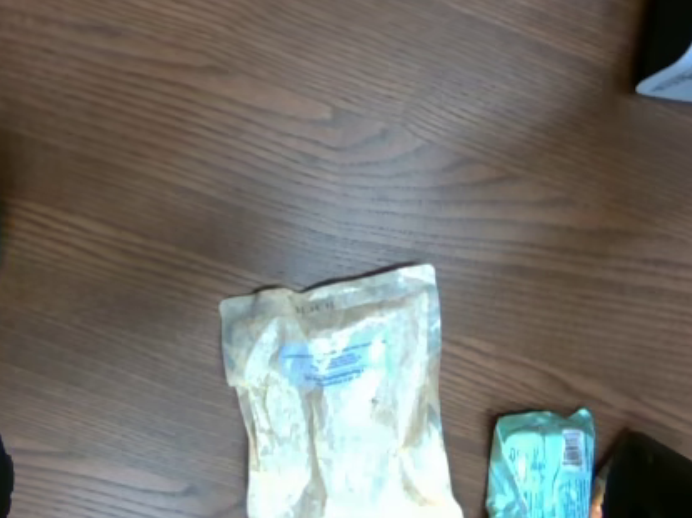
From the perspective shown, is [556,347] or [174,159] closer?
[174,159]

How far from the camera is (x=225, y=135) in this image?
35.7 centimetres

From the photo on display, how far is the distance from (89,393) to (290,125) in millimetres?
231

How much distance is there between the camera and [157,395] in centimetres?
36.6

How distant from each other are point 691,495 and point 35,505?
413 millimetres

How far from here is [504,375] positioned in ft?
1.353

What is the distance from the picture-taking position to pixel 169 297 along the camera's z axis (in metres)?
0.360

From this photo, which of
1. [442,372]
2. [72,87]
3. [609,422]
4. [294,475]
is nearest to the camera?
[72,87]

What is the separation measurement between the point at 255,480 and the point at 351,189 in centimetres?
21.2

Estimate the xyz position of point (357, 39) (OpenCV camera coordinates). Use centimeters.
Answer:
(0.6, -14.6, 36.7)

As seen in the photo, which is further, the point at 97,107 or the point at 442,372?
the point at 442,372

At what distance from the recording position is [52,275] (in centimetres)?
34.4

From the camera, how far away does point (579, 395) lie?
42.6 cm

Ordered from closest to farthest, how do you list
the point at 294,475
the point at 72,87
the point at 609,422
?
the point at 72,87 → the point at 294,475 → the point at 609,422

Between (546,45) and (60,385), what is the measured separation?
40.9 cm

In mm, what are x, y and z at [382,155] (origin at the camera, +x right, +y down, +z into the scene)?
(24, -70, 378)

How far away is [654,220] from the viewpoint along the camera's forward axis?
1.382 ft

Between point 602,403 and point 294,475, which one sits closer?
point 294,475

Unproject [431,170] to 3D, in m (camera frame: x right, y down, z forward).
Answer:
(0.057, -0.061, 0.386)

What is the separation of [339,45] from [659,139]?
240mm

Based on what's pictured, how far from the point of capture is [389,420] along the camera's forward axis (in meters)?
0.370

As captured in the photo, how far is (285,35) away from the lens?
1.174 ft

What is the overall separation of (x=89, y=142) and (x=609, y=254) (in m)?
0.374
